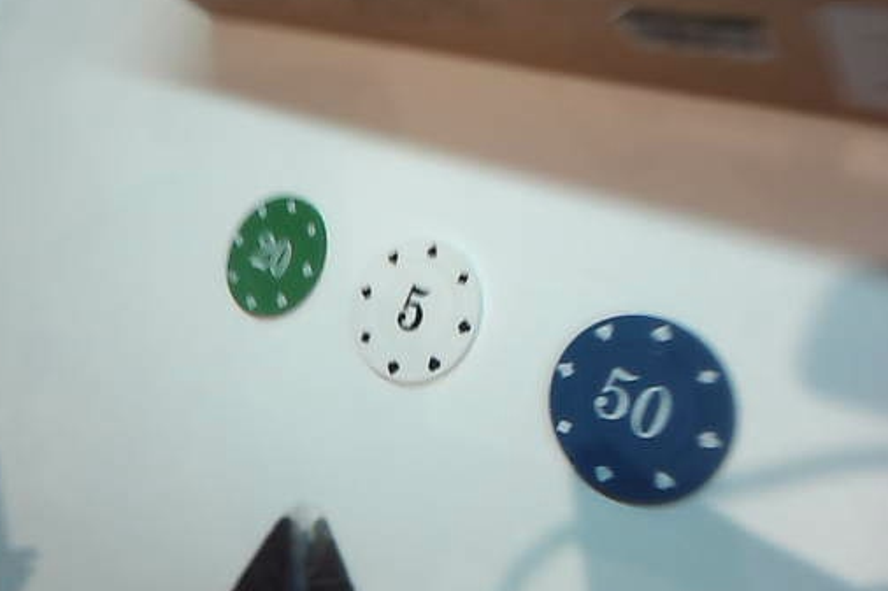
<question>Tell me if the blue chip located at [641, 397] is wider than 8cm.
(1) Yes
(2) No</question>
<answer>2</answer>
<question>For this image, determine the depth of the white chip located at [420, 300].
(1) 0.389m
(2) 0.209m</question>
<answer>2</answer>
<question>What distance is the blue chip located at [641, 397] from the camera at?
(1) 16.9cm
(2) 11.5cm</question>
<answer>1</answer>
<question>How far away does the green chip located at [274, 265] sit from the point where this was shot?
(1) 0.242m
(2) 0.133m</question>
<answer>1</answer>
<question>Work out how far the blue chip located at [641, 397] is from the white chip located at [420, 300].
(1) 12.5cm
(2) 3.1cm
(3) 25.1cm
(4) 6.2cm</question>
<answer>4</answer>
